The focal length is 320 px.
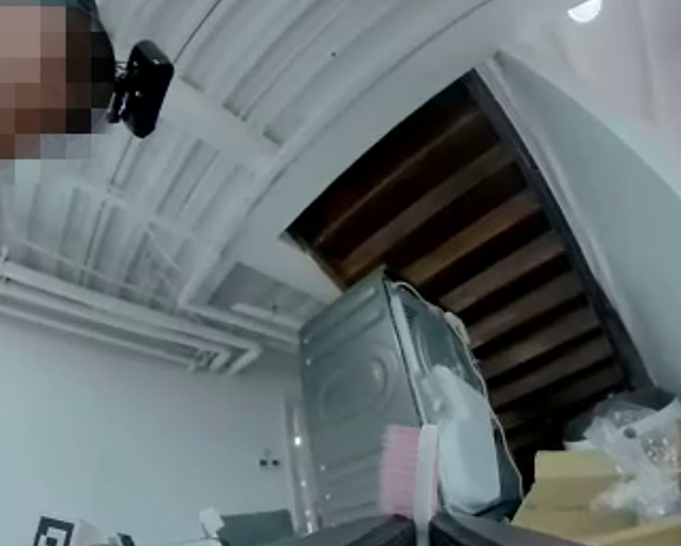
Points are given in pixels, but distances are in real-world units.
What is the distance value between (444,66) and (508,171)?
0.588m

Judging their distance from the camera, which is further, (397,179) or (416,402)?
(397,179)

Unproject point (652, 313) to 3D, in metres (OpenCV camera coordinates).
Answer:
(1.288, 0.100, 0.932)

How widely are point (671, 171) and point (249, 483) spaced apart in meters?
2.778

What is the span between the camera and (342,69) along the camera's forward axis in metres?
1.451

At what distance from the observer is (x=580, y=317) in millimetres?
1591

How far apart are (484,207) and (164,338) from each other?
2.158 metres

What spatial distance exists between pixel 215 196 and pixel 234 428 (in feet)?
5.357

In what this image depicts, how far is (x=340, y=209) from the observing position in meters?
1.842

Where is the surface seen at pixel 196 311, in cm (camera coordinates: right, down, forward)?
(-92.1, 21.3, 206.5)

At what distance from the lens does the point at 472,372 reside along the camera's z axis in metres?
1.078

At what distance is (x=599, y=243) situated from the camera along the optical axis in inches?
53.53

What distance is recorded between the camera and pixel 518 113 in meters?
1.431

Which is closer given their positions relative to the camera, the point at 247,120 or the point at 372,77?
the point at 372,77

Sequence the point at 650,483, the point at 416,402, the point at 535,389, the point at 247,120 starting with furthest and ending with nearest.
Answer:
the point at 535,389 > the point at 247,120 > the point at 416,402 > the point at 650,483

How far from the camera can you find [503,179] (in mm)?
1511

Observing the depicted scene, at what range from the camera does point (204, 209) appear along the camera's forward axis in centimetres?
191.7

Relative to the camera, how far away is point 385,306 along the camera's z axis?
1.032 metres

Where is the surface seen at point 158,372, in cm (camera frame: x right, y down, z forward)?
(-136.3, 65.5, 224.9)

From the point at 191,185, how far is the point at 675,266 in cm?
214.9

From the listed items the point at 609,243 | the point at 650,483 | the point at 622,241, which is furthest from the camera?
the point at 609,243

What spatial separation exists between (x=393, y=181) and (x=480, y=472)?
1.416 m

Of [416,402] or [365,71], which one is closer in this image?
[416,402]
